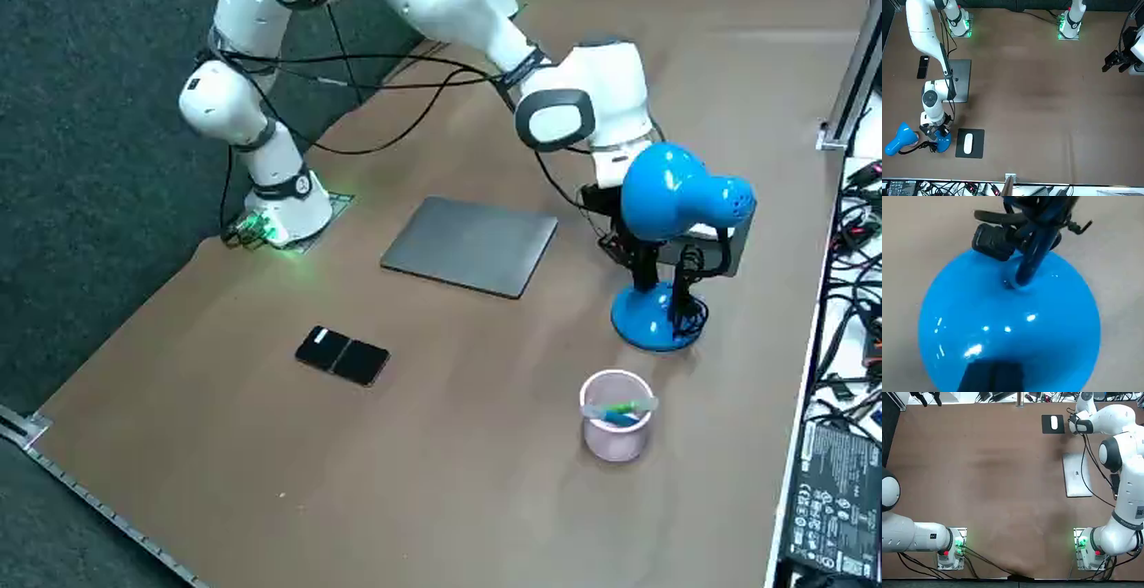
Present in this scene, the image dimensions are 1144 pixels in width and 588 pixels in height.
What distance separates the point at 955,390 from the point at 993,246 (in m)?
0.10

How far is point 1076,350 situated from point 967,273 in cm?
10.2

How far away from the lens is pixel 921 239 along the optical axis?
22.6 cm

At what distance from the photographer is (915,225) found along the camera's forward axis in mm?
229

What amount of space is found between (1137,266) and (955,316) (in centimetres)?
16.0

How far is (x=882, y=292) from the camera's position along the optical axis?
21.3 centimetres

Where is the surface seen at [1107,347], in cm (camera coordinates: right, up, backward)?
(7.6, -4.3, -21.6)

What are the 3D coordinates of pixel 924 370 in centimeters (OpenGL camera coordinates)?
(-6.6, -5.7, -20.2)

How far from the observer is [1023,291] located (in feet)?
0.68

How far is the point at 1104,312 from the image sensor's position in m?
0.22

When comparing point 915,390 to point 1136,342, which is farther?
point 1136,342

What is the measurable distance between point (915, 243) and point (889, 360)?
95mm

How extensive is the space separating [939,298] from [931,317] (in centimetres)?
1.5

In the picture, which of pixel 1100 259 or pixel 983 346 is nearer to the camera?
pixel 983 346

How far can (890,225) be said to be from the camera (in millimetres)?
227

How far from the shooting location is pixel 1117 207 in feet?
0.81

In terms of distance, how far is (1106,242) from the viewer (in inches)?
9.37

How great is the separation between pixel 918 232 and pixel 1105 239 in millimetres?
161

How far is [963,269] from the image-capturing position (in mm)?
208

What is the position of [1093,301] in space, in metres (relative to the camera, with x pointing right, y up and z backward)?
(0.063, -0.006, -0.213)
